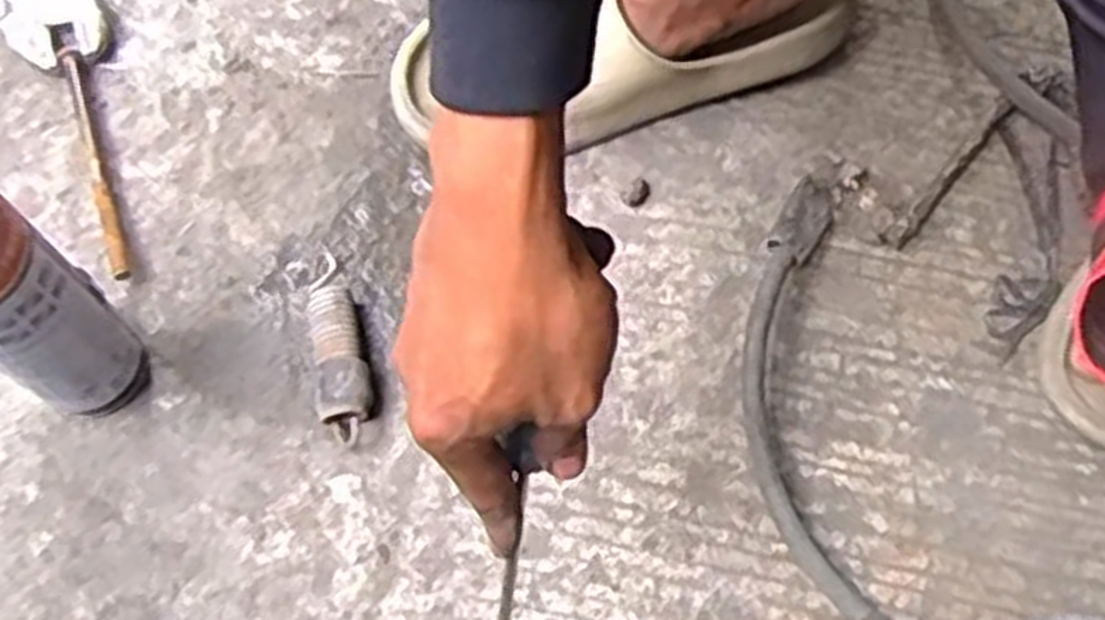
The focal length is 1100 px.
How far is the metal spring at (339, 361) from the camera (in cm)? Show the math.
Edges: (329, 252), (347, 447)
Physical size ≈ 11.4 cm
Size in the image = √((347 − 329)² + (447 − 252)²) = 196 px
Depth = focal length × physical size / size in the image = 1100 × 11.4 / 196 = 64.0 cm
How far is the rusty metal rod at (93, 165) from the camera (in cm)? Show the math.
Edges: (69, 50), (124, 278)
Physical size ≈ 14.7 cm
Size in the image = √((124 − 69)² + (278 − 50)²) = 235 px
Depth = focal length × physical size / size in the image = 1100 × 14.7 / 235 = 68.8 cm
